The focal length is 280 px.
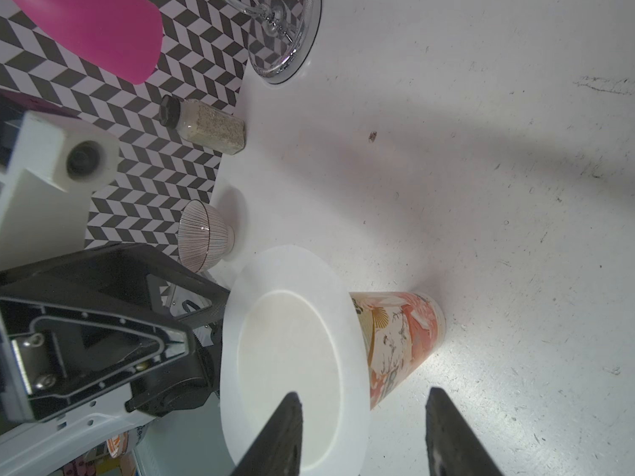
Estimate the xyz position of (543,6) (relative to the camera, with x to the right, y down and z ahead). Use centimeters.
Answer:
(18.8, -18.0, 22.4)

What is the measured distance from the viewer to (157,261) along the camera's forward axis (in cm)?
20.3

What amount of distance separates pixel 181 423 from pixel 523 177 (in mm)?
673

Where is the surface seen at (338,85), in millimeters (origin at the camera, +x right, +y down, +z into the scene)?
(30, -182, 367)

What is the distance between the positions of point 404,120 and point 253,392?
0.905 ft

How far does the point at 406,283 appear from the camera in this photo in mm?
284

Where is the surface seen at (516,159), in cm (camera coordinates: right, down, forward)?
(16.9, -6.2, 22.7)

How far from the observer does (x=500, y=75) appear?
0.241 meters

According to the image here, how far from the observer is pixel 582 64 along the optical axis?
0.203 metres

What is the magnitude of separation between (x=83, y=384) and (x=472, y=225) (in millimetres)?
286

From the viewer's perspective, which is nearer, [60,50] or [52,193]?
[52,193]

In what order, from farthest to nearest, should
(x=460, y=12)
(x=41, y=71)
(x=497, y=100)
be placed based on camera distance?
(x=41, y=71), (x=460, y=12), (x=497, y=100)

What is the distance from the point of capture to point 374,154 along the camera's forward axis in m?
0.324

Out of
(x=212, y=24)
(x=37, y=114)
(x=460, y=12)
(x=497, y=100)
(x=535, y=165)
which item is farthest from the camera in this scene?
(x=212, y=24)

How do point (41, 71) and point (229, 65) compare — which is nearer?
point (41, 71)

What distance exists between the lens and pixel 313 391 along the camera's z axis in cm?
12.7

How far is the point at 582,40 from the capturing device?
0.204 m

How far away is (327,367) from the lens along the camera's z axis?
122mm

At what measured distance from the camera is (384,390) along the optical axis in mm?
153

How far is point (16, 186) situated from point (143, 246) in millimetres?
72

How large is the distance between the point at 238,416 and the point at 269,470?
0.105 m

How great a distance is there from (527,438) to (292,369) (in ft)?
0.687

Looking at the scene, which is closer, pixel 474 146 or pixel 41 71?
pixel 474 146
